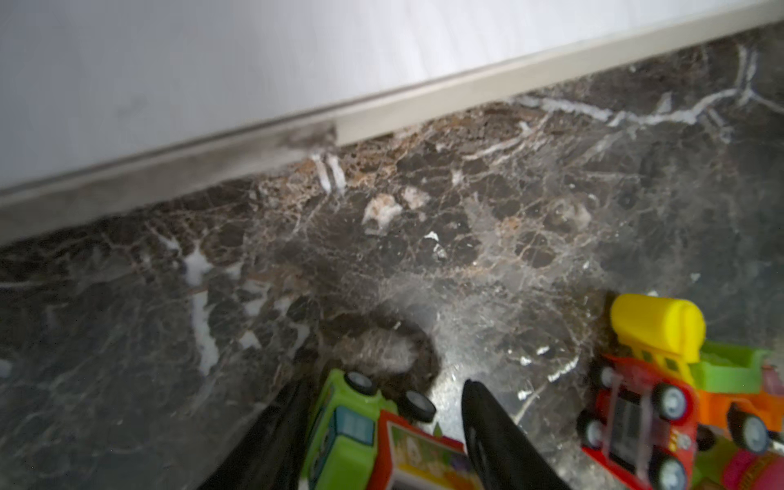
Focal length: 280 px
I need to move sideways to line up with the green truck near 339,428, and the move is 1.2 cm to the left.
